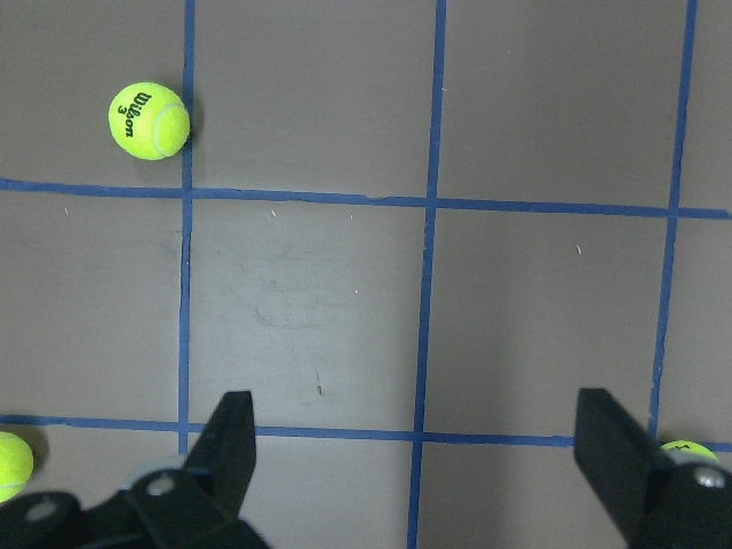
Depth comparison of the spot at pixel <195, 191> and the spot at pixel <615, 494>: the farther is the spot at pixel <195, 191>.
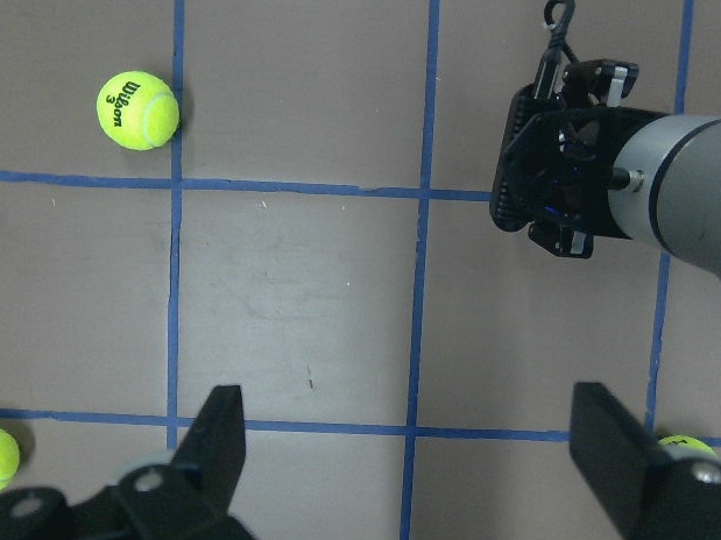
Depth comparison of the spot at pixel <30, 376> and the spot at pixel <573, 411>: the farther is the spot at pixel <30, 376>.
